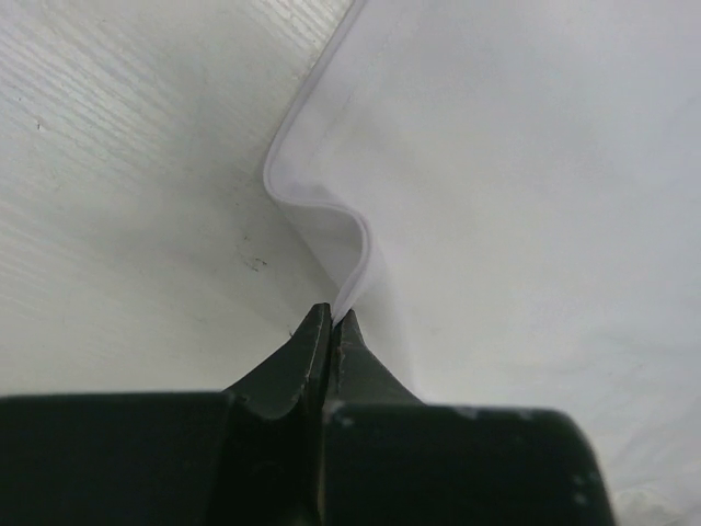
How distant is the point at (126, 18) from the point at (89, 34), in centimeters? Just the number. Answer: 1.2
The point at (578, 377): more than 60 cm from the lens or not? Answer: No
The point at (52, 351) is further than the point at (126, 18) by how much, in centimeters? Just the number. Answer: 4.9
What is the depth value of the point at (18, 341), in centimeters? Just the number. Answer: 16.7
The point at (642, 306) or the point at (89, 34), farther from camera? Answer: point at (642, 306)
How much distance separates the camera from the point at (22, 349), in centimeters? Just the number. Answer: 16.9
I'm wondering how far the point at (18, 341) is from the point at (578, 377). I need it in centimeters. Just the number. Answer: 30.0
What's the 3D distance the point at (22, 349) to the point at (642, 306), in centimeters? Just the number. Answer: 31.6
